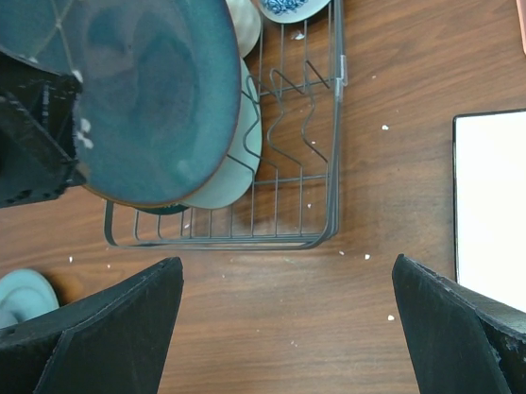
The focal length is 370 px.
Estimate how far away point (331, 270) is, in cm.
39.7
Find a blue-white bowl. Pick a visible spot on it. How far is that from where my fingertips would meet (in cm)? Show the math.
Where the fingertips would meet: pixel (286, 266), depth ≈ 14.9 cm
Blue-white bowl: pixel (280, 5), depth ≈ 41.6 cm
Ahead = object depth − fingertip depth = 41.6 − 14.9 = 26.7 cm
Right of the fingertips ≈ -0.9 cm
Down from the fingertips ≈ -26.2 cm
Straight-line distance = √(ahead² + right² + down²) = √(26.7² + (-0.9)² + (-26.2)²) = 37.4 cm
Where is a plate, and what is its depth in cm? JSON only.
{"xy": [153, 54], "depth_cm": 29.1}
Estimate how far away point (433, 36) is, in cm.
38.7
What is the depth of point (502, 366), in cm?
7.3
